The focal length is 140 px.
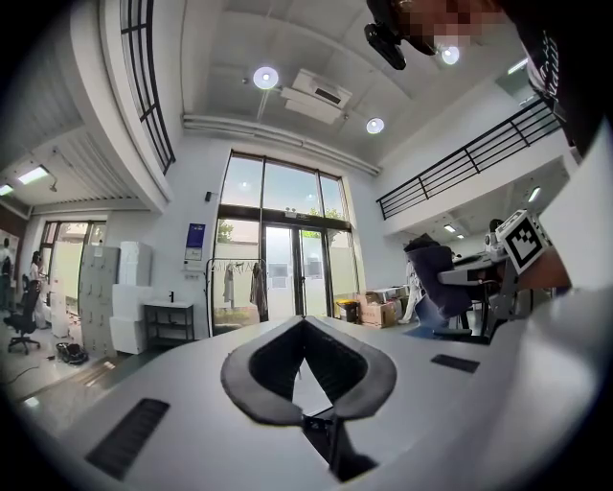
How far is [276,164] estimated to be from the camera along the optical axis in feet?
11.726

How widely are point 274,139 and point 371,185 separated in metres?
3.533

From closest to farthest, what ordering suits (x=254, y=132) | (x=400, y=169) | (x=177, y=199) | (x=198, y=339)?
1. (x=198, y=339)
2. (x=177, y=199)
3. (x=254, y=132)
4. (x=400, y=169)

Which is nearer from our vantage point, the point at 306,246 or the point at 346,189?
the point at 306,246

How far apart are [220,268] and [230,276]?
0.443 m

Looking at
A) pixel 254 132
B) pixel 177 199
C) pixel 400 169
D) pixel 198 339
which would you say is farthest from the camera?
pixel 400 169

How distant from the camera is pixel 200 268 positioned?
210.0 centimetres

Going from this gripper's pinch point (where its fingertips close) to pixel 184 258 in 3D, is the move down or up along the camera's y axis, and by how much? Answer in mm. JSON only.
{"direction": "down", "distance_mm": 140}

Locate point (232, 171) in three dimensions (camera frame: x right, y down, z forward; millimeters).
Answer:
(-1663, -1791, 3007)

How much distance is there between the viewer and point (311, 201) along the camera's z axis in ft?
12.231

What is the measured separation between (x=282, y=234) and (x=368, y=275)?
2444mm

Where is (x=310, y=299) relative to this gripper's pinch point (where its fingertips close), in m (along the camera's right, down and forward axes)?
(0.171, 1.114, 2.972)

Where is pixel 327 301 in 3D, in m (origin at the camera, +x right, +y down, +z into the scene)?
(0.568, 1.278, 3.229)

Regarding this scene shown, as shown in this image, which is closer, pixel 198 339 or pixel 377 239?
pixel 198 339

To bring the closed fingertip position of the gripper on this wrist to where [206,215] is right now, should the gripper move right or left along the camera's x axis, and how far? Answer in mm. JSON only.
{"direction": "left", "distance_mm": 1764}

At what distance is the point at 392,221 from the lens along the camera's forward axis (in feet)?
13.116

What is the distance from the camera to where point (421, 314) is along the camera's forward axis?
1.261m

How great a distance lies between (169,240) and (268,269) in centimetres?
192.4

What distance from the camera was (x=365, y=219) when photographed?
159.76 inches

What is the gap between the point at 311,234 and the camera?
349.6 centimetres

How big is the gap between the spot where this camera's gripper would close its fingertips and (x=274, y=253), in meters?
2.951

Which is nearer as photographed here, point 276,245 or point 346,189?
point 276,245

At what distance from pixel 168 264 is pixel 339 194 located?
458.1cm

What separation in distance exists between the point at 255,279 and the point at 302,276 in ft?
3.683

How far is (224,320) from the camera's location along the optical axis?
7.427 ft

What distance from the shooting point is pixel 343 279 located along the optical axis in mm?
3563

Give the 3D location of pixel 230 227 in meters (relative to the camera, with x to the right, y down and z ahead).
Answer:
(-1.455, -0.384, 2.731)
